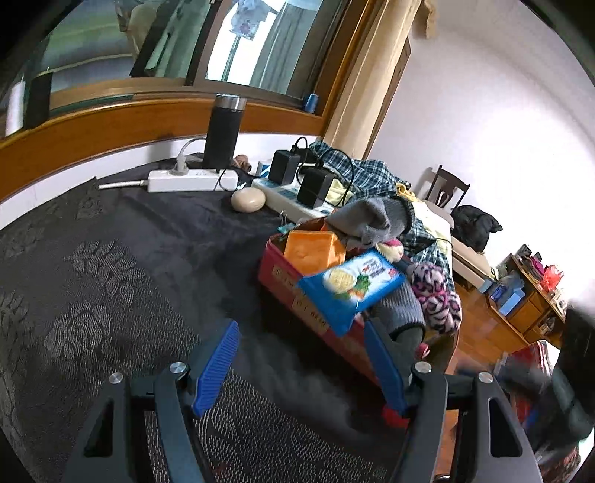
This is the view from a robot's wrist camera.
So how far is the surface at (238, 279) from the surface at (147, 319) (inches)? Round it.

5 in.

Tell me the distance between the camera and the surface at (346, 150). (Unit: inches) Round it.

47 in.

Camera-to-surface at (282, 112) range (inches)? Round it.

30 in.

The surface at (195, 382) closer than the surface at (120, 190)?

Yes.

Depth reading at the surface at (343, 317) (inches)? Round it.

7 in.

